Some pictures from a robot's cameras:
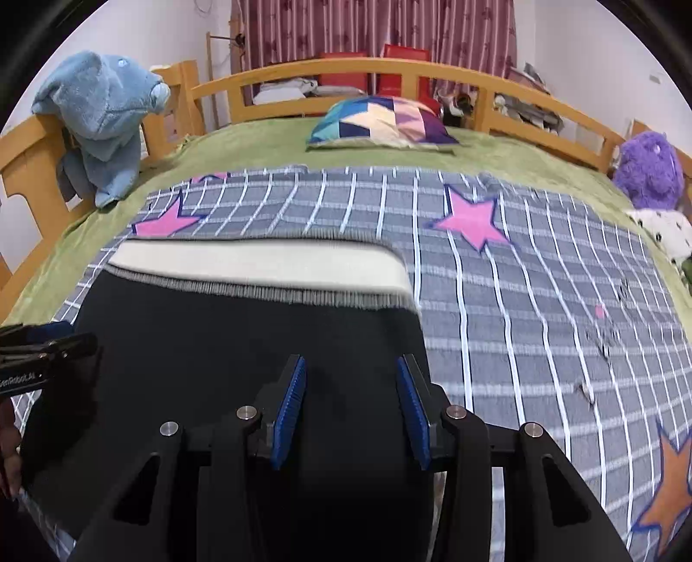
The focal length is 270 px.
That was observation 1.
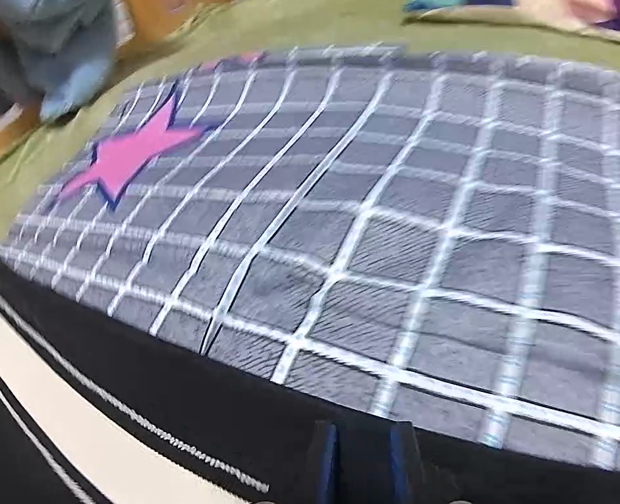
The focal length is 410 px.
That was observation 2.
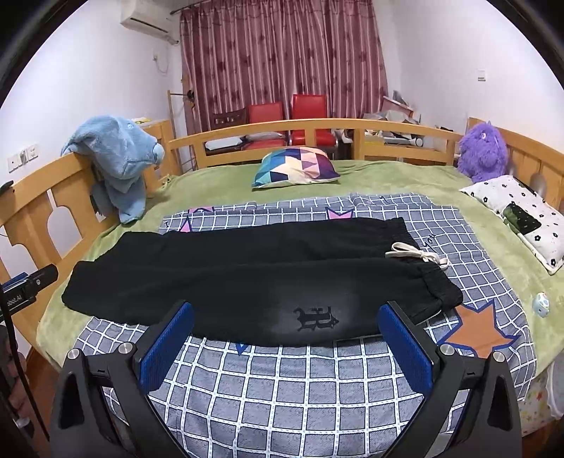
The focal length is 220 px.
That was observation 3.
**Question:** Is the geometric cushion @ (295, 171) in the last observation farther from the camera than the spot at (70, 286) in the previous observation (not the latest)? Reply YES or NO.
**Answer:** YES

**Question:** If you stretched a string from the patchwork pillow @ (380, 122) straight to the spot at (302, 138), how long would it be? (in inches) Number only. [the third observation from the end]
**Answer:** 9

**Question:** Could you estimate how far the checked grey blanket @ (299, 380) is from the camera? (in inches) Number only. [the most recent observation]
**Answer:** 10

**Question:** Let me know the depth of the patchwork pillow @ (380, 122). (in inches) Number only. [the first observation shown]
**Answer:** 21

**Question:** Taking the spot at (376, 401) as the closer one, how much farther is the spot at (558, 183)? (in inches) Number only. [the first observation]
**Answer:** 17

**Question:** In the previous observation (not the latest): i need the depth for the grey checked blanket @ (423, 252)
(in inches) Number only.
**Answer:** 7

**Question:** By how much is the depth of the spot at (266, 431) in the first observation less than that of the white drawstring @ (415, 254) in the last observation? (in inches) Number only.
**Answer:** 13

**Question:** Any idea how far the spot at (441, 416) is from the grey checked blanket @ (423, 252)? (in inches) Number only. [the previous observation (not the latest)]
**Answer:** 3

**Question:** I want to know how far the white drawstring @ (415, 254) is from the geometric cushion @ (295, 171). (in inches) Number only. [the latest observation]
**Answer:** 24

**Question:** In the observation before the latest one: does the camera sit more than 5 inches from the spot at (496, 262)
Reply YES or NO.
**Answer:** YES

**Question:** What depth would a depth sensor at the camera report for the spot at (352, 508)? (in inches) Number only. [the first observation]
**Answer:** 3

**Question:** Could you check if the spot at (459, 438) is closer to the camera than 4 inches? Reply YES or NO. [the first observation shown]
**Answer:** YES

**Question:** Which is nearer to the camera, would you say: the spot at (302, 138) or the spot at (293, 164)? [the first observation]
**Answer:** spot at (293, 164)

